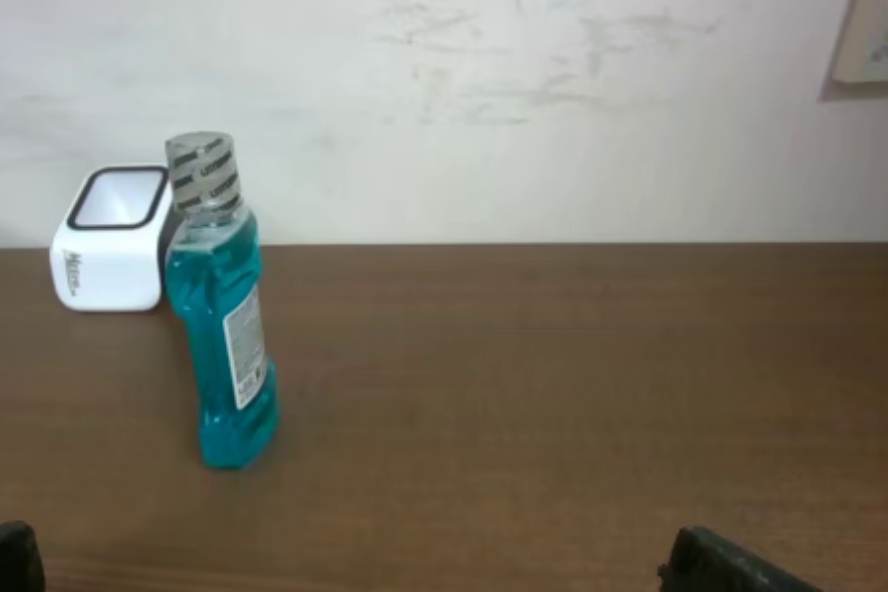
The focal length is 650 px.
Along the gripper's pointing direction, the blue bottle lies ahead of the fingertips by 21.0 cm.
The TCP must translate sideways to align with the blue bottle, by 6.5 cm to the left.
